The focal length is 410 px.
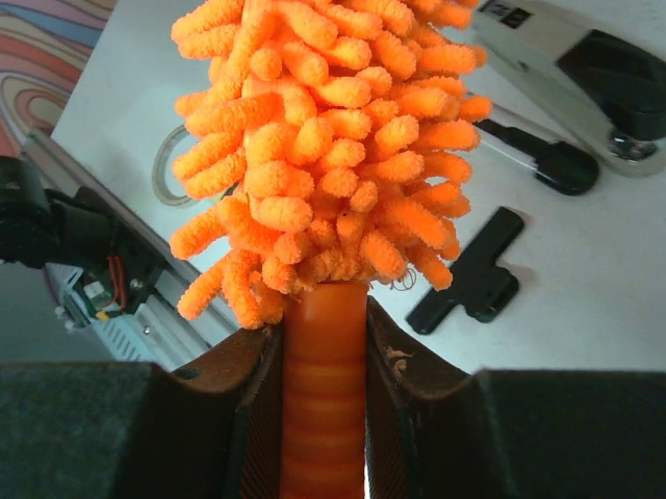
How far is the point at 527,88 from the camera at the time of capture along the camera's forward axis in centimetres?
27.5

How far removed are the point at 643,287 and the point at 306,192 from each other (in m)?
0.23

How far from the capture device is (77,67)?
63.7 centimetres

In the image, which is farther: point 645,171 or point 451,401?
point 645,171

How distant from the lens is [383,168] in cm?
10.1

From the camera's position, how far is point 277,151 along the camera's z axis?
9.5cm

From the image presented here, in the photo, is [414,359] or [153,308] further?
[153,308]

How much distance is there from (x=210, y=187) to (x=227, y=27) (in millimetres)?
42

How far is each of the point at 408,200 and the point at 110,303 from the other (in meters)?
0.42

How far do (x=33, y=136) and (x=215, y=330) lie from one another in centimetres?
49.7

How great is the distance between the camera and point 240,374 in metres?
0.07

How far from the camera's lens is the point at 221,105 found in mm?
98

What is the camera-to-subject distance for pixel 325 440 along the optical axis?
100mm

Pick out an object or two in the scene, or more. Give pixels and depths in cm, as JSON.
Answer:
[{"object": "black clip", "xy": [474, 274], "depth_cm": 26.5}]

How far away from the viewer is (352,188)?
0.317 ft

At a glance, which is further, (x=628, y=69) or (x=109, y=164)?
(x=109, y=164)

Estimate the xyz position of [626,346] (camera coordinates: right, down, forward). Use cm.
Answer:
(16.4, 5.1, 22.7)

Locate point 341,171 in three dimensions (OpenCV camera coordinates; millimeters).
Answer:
(2, -19, 96)
